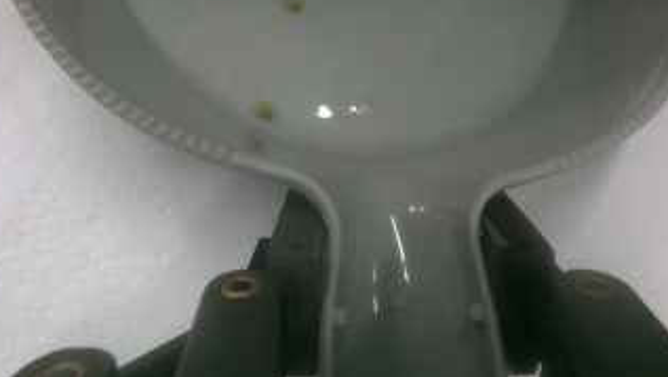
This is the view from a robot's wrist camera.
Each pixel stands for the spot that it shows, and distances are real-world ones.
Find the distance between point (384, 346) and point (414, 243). Roughly 1.9 centimetres.
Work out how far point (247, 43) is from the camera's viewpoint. Roughly 11.3 centimetres.
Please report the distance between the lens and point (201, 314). Roughly 6.6 centimetres.
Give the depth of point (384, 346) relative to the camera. Roughly 7.2 centimetres.
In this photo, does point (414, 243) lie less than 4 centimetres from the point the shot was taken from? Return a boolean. False
